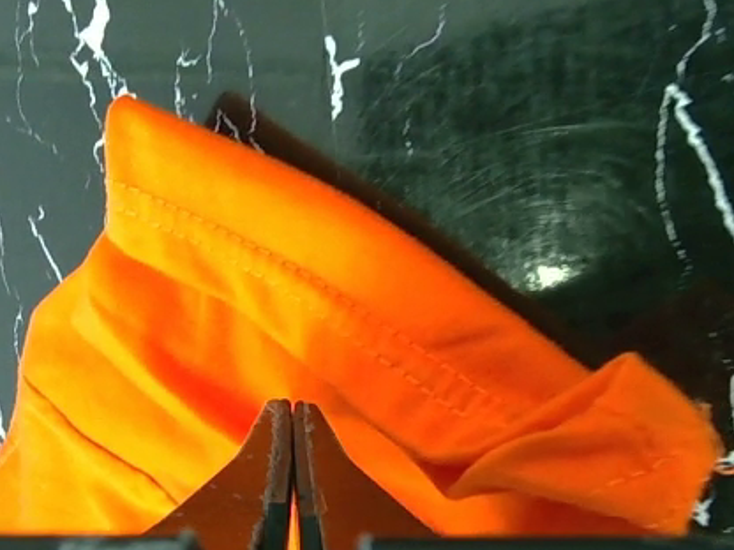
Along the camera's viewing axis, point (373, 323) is 13.8 centimeters out.
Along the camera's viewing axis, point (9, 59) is 21.0 centimeters out.
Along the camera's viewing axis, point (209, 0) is 15.9 centimeters out.
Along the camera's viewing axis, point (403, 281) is 13.5 centimeters out.
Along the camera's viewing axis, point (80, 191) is 20.3 centimeters out.
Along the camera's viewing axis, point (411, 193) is 14.0 centimeters out.
